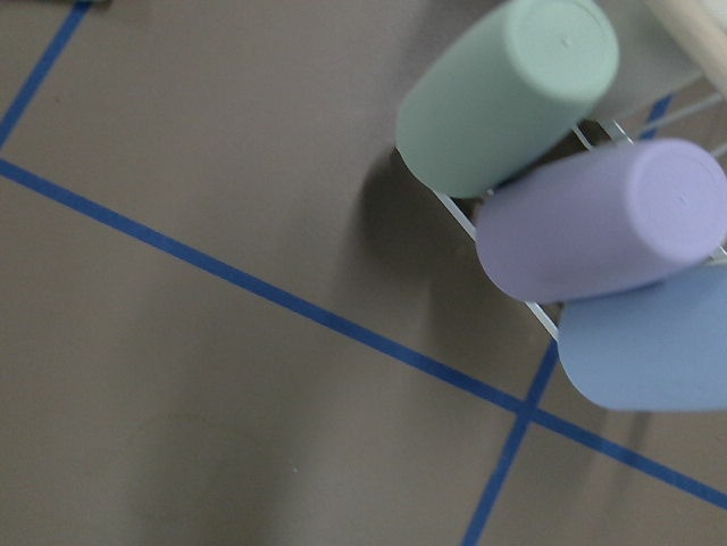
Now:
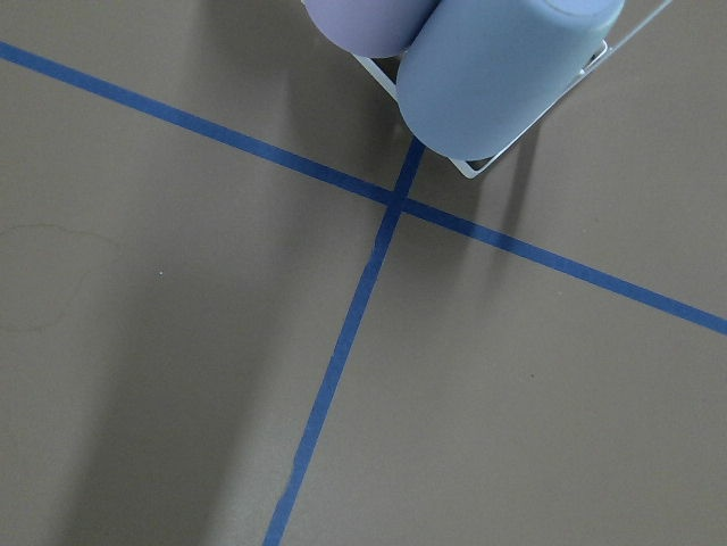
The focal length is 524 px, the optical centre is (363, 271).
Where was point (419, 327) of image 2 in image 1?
[541, 538]
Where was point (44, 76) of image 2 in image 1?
[202, 270]
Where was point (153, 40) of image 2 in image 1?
[306, 240]
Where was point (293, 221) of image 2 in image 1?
[426, 425]
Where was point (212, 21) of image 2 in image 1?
[362, 224]
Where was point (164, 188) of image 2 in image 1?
[305, 385]
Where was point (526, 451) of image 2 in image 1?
out of view
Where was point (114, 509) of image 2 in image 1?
out of view
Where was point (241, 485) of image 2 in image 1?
out of view
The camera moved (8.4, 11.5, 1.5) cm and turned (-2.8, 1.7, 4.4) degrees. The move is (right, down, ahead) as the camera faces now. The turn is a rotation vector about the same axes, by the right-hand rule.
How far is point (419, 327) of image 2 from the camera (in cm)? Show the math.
Match in image 1: (541, 538)
Lens distortion: small
Without the rotation = (541, 538) rotated by (2.8, -1.7, -4.4) degrees = (538, 491)
Disparity in y = 491 - 327 = 164 px
Pixels from centre = 491 - 271 = 220 px
Depth = (focal length * move down - pixels from centre * move ahead) / disparity = (524 * 11.5 - 220 * 1.5) / 164 = (6026 - 330) / 164 = 5696 / 164 = 34.7 cm
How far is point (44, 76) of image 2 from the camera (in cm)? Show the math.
Match in image 1: (202, 270)
Lens distortion: small
Without the rotation = (202, 270) rotated by (2.8, -1.7, -4.4) degrees = (184, 257)
Disparity in y = 257 - 76 = 181 px
Pixels from centre = 257 - 271 = -14 px
Depth = (focal length * move down - pixels from centre * move ahead) / disparity = (524 * 11.5 - (-14) * 1.5) / 181 = (6026 - (-21)) / 181 = 6047 / 181 = 33.4 cm
